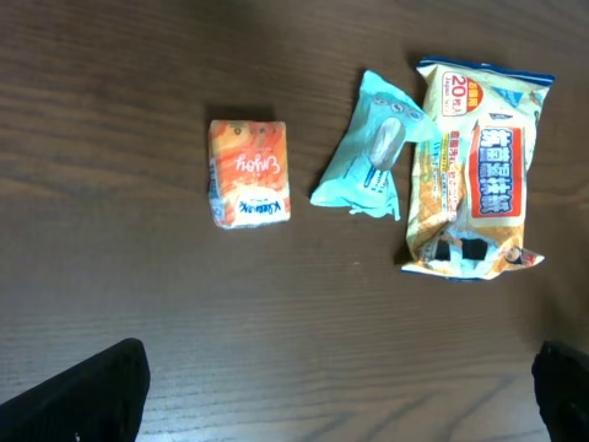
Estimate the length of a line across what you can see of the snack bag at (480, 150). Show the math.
Actual span ~ 19.6 cm
Opposite edges: (471, 278), (487, 64)
Span in the image = sqrt((487 - 471)**2 + (278 - 64)**2) = 215 px
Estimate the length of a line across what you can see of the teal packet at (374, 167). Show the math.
Actual span ~ 11.4 cm
Opposite edges: (355, 213), (406, 94)
Span in the image = sqrt((406 - 355)**2 + (213 - 94)**2) = 129 px
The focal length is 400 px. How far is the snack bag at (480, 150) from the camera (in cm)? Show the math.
Depth = focal length * actual span / span in the image = 400 * 19.6 / 215 = 36.5 cm
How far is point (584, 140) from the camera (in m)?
0.490
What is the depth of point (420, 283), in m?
0.374
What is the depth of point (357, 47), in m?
0.359
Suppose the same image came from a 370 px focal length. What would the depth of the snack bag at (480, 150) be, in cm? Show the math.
Depth = focal length * actual span / span in the image = 370 * 19.6 / 215 = 33.7 cm
